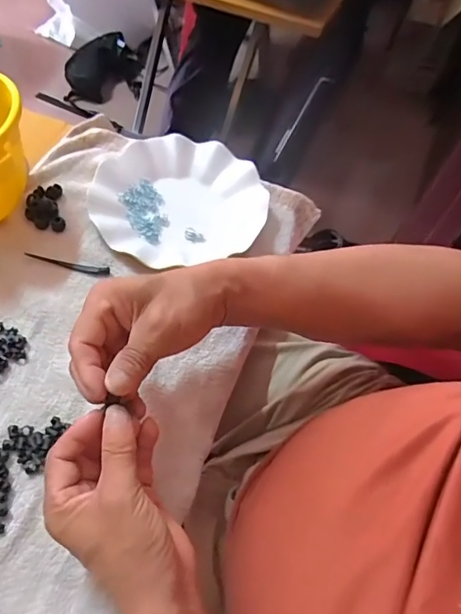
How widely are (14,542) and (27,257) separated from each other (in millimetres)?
273

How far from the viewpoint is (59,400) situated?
393mm

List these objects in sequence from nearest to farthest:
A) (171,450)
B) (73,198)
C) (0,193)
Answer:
(171,450), (0,193), (73,198)

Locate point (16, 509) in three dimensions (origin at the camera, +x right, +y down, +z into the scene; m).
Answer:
(-0.165, 0.158, 0.329)

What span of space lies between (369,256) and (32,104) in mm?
1390

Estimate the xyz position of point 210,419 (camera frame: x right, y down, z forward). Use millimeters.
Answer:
(-21, 102, 409)

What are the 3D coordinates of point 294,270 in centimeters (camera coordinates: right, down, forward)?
(4.4, -2.3, 40.4)

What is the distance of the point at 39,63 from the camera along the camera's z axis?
1.487m

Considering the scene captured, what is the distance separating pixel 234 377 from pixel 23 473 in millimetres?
198

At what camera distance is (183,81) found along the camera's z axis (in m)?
1.503

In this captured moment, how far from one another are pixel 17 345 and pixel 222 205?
26.6 centimetres

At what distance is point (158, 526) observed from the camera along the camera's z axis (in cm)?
27.5

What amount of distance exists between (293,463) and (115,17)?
5.121 ft

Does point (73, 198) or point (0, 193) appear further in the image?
point (73, 198)

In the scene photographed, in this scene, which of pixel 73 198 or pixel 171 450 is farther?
pixel 73 198

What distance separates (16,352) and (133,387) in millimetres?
162

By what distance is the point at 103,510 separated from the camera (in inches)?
10.52

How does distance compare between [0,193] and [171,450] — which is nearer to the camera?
[171,450]

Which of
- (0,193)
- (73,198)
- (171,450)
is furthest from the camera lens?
(73,198)

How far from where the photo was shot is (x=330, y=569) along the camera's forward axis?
27.2 centimetres

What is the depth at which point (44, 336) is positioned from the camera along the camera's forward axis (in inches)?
16.55

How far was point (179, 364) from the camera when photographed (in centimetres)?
42.5

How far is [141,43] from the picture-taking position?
1.608 meters
